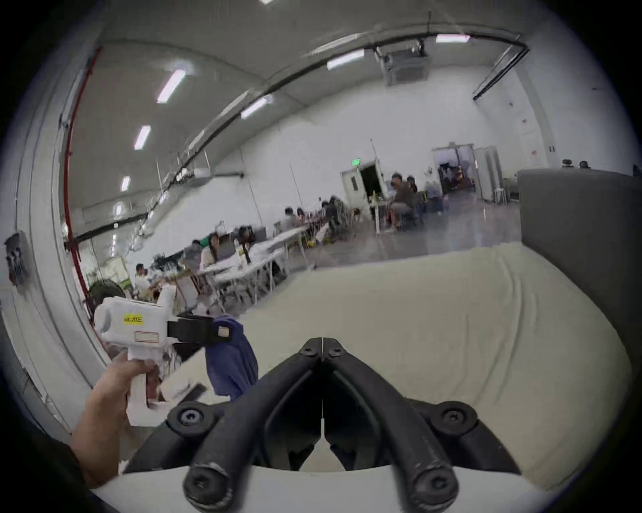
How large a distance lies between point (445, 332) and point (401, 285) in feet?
1.52

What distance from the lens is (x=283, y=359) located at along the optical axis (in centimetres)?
71.6

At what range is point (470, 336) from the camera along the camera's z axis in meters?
0.49

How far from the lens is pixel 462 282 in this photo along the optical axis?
79.3 centimetres

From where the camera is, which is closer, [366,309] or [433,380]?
[433,380]

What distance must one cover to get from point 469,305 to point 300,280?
1283mm

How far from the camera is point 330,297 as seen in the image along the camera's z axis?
3.818 feet

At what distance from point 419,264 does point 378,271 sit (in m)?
0.30

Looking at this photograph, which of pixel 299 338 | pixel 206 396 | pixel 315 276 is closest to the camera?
pixel 206 396

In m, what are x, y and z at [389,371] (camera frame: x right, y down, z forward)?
(0.218, 0.366, 0.508)

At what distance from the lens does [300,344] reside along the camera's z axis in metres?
0.79

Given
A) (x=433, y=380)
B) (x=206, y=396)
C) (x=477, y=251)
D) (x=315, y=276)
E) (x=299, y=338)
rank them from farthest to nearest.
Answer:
(x=315, y=276) → (x=477, y=251) → (x=299, y=338) → (x=206, y=396) → (x=433, y=380)

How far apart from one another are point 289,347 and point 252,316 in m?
0.52

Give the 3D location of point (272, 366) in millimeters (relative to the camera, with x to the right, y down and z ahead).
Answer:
(-202, 452, 683)

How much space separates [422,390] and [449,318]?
0.35 m

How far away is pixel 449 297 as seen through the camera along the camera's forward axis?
2.427 feet

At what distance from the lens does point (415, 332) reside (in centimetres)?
63.3

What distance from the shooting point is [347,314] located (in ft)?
3.00

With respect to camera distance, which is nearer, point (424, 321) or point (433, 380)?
point (433, 380)

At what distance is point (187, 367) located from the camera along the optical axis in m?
0.74

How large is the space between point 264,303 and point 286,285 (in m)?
0.31

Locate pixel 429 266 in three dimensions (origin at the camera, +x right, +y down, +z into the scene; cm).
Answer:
(70.9, 6.0, 111.3)

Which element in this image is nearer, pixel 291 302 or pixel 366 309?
pixel 366 309
